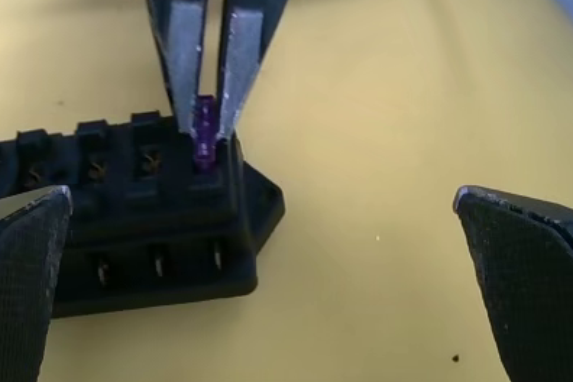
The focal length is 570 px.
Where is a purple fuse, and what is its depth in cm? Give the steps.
Location: (206, 131)
Endpoints: (202, 170), (207, 96)
Apparent size = sqrt((207 - 202)**2 + (170 - 96)**2) = 74 px
Actual size ~ 1.8 cm
Depth = focal length * actual size / apparent size = 570 * 1.8 / 74 = 13.9 cm
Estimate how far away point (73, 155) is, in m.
0.15
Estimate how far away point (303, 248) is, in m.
0.15
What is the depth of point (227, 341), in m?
0.14
